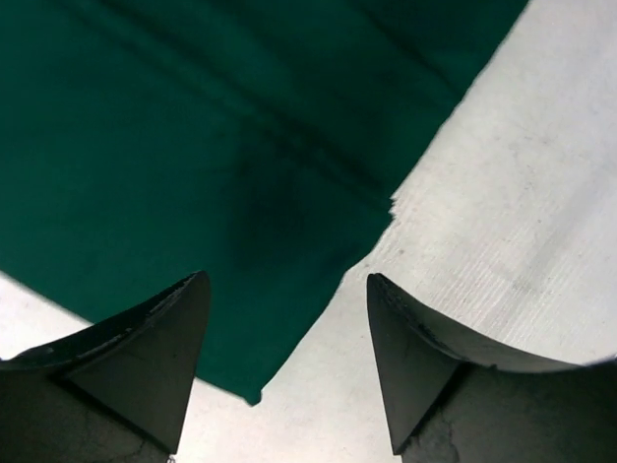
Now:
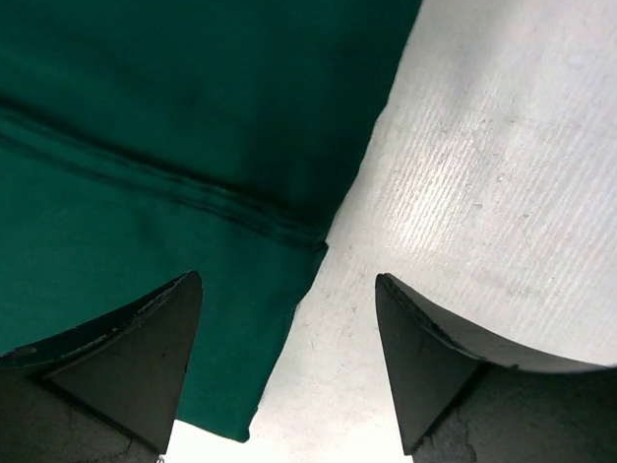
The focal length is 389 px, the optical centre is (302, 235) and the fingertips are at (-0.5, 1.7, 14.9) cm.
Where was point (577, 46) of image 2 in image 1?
[598, 96]
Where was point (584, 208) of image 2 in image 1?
[580, 223]
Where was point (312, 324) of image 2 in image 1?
[346, 291]
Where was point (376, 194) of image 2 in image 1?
[432, 180]
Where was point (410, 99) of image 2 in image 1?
[477, 107]
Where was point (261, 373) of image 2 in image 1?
[298, 330]
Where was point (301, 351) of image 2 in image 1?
[329, 317]
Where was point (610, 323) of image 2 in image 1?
[582, 324]
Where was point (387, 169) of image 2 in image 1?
[446, 160]
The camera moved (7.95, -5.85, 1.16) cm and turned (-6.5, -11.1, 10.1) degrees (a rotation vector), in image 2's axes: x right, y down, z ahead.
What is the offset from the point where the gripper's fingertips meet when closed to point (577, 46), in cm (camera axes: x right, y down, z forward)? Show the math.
In image 1: (598, 96)
Lens distortion: small
Corrected for the turn = (598, 96) rotated by (6.5, 11.1, -10.1) degrees = (722, -62)
Parallax in x = 722 - 577 = 145 px
Pixels from centre = 722 - 302 = 420 px
Depth = (focal length * move right - pixels from centre * move ahead) / parallax = (389 * 7.95 - 420 * 1.16) / 145 = (3092.55 - 487.2) / 145 = 2605.35 / 145 = 18.0 cm
Right of the camera ~ 13.0 cm
Down from the camera ~ -8.8 cm
Offset = (right, down, depth) - fingertips = (13.0, -8.8, 18.0) - (-0.5, 1.7, 14.9) = (13.5, -10.5, 3.1) cm
If I closed now, would that point be between the fingertips? no
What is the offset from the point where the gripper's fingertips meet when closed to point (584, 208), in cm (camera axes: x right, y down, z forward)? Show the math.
In image 1: (580, 223)
Lens distortion: small
Corrected for the turn = (580, 223) rotated by (6.5, 11.1, -10.1) degrees = (709, 106)
Parallax in x = 709 - 584 = 125 px
Pixels from centre = 709 - 302 = 407 px
Depth = (focal length * move right - pixels from centre * move ahead) / parallax = (389 * 7.95 - 407 * 1.16) / 125 = (3092.55 - 472.12) / 125 = 2620.43 / 125 = 21.0 cm
Right of the camera ~ 15.5 cm
Down from the camera ~ -1.5 cm
Offset = (right, down, depth) - fingertips = (15.5, -1.5, 21.0) - (-0.5, 1.7, 14.9) = (16.0, -3.2, 6.1) cm
If I closed now, would that point be between the fingertips? no
